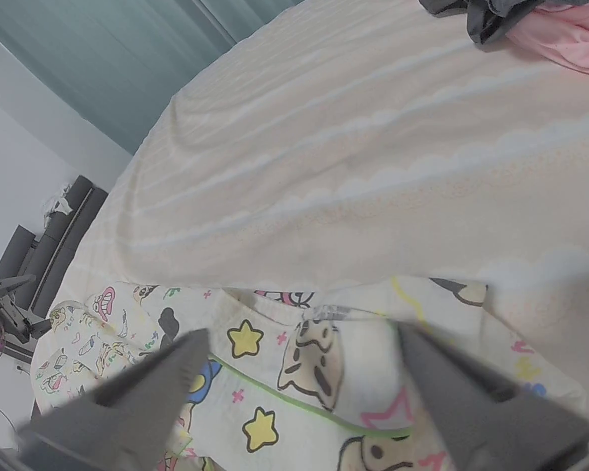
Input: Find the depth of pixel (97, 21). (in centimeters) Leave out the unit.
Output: 104.4
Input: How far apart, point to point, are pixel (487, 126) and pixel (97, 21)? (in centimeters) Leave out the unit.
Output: 207.5
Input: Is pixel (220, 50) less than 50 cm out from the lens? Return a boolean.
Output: false
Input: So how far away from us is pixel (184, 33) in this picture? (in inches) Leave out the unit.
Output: 46.0
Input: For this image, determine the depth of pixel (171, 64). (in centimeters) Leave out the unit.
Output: 135.6
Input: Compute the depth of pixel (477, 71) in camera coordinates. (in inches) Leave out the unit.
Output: 6.4
